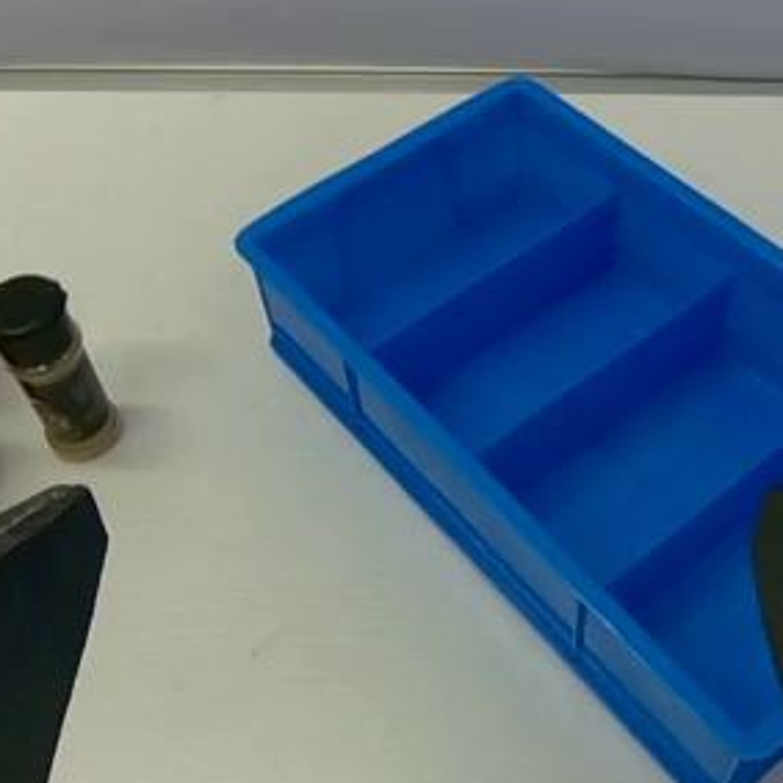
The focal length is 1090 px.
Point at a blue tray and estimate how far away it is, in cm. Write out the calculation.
Location: (690, 374)
Endpoints: (460, 543), (774, 244)
Size in pixels = sqrt((774 - 460)**2 + (543 - 244)**2) = 434 px
Real size ~ 20.6 cm
Distance = focal length * real size / size in pixels = 1090 * 20.6 / 434 = 51.7 cm
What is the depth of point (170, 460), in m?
0.569
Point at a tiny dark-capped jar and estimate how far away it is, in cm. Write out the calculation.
Location: (26, 319)
Endpoints: (21, 386), (83, 349)
Size in pixels = sqrt((83 - 21)**2 + (386 - 349)**2) = 72 px
Real size ~ 3.3 cm
Distance = focal length * real size / size in pixels = 1090 * 3.3 / 72 = 50.0 cm
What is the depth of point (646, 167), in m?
0.562
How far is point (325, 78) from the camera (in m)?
0.778
